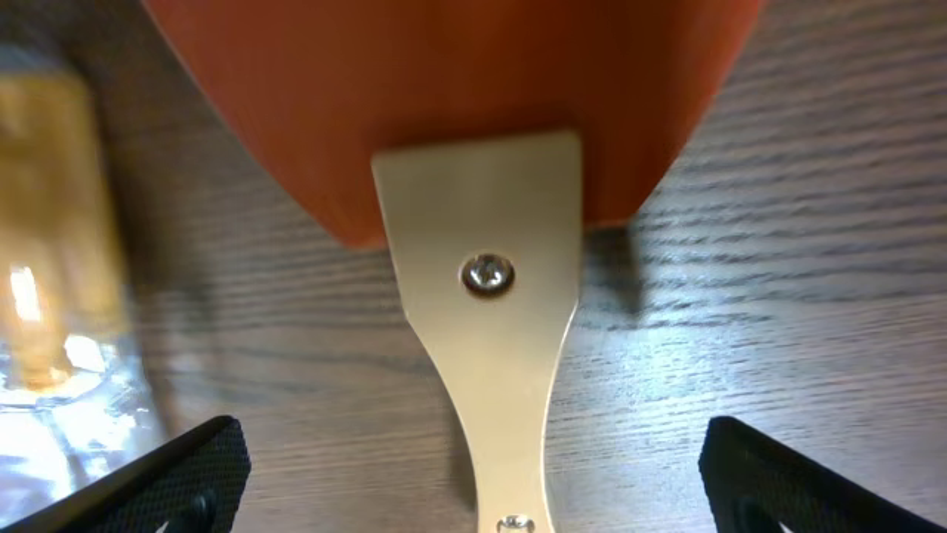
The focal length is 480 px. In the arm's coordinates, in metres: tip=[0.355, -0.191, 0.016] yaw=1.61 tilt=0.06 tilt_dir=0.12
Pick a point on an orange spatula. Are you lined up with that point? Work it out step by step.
Orange spatula: at (511, 108)
Where the gripper would land: (468, 408)
Error right in the image ≈ 0.006 m
Error up in the image ≈ 0.062 m
Image right, in the arm's axes = (cos(yaw), sin(yaw)) = (cos(1.61), sin(1.61)) = (-0.039, 0.999)
Image up, in the arm's axes = (-sin(yaw), cos(yaw)) = (-0.999, -0.039)
Move = error right × image right + error up × image up = 0.006 × (-0.039, 0.999) + 0.062 × (-0.999, -0.039) = (-0.062, 0.004) m
Goal = tip + move = (0.355, -0.191) + (-0.062, 0.004) = (0.293, -0.187) m
Length of the move = √((-0.062)² + 0.004²) = 0.062 m
Lined up (within 0.02 m)? 0.062 ≥ 0.02, so no
